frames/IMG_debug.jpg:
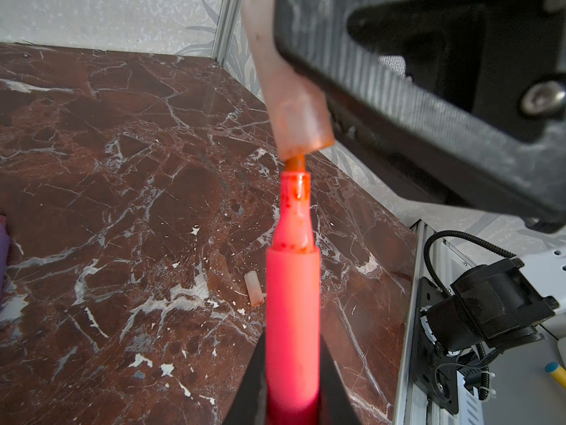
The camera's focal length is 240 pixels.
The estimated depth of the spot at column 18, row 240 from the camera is 0.223 metres.
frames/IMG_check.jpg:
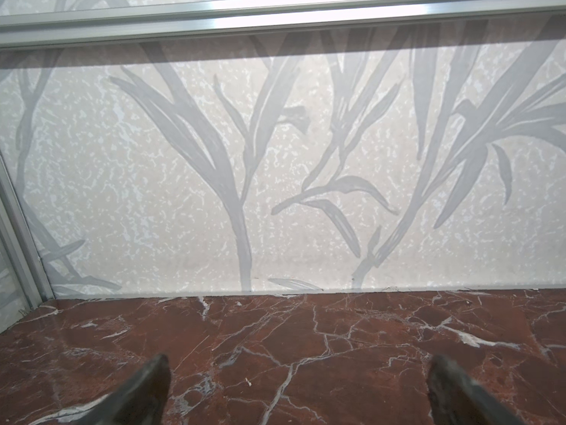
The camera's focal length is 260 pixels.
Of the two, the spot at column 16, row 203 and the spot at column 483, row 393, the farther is the spot at column 16, row 203.
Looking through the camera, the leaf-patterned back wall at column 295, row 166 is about 0.420 metres away.
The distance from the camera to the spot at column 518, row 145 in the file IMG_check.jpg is 0.382 metres.
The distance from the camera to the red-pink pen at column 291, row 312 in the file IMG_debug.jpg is 0.060 metres.
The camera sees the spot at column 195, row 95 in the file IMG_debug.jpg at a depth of 0.507 metres.
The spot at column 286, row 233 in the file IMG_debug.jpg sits 0.061 metres from the camera.
